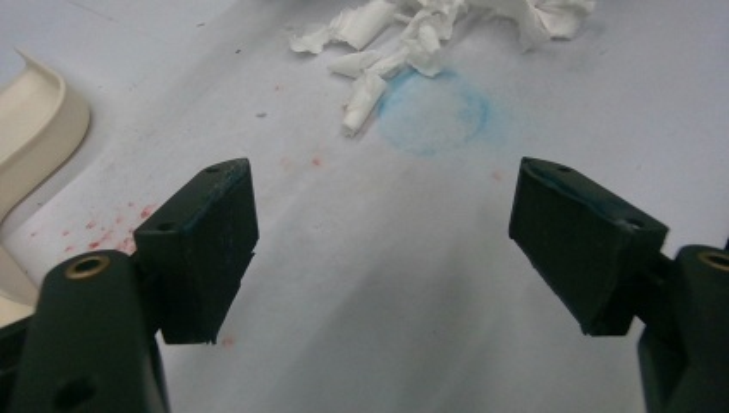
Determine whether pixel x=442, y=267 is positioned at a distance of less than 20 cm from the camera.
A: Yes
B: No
A
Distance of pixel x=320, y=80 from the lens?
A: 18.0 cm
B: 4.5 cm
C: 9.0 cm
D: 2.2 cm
A
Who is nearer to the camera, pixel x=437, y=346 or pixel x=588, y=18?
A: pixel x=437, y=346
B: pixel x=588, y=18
A
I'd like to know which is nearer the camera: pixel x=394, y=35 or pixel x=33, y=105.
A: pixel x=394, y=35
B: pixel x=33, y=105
A
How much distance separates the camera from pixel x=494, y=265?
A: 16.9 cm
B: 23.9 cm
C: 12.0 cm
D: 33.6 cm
C
